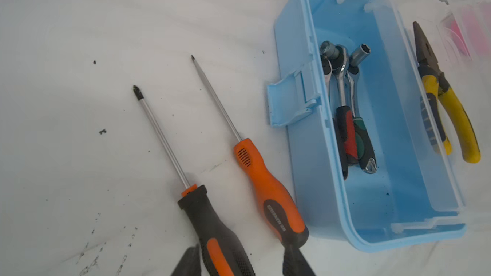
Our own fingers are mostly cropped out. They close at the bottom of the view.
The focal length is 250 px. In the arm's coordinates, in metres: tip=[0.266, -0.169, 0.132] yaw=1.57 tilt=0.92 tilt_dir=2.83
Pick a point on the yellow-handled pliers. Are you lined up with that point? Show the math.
Yellow-handled pliers: pixel (439, 92)
Spot straight below the gripper: (184, 247)
Gap right in the picture ≈ 0.251 m
Gap up in the picture ≈ 0.140 m
Picture right, in the arm's axes = (cos(yaw), sin(yaw)) = (cos(1.57), sin(1.57)) = (0.001, 1.000)
Picture up, in the arm's axes = (-sin(yaw), cos(yaw)) = (-1.000, 0.001)
Move = gap right × picture right + gap up × picture up = 0.251 × (0.001, 1.000) + 0.140 × (-1.000, 0.001) = (-0.140, 0.251) m
New position = tip + move = (0.266, -0.169) + (-0.140, 0.251) = (0.126, 0.082) m
Length of the move = √((-0.140)² + 0.251²) = 0.287 m
Lined up (within 0.02 m)? 0.287 ≥ 0.02, so no
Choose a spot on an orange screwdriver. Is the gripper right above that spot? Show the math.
Orange screwdriver: pixel (279, 212)
Spot straight below the gripper: (184, 247)
Gap right in the picture ≈ 0.075 m
Gap up in the picture ≈ 0.025 m
Picture right, in the arm's axes = (cos(yaw), sin(yaw)) = (cos(1.57), sin(1.57)) = (0.001, 1.000)
Picture up, in the arm's axes = (-sin(yaw), cos(yaw)) = (-1.000, 0.001)
Move = gap right × picture right + gap up × picture up = 0.075 × (0.001, 1.000) + 0.025 × (-1.000, 0.001) = (-0.025, 0.075) m
New position = tip + move = (0.266, -0.169) + (-0.025, 0.075) = (0.241, -0.094) m
Length of the move = √((-0.025)² + 0.075²) = 0.079 m
Lined up (within 0.02 m)? 0.079 ≥ 0.02, so no
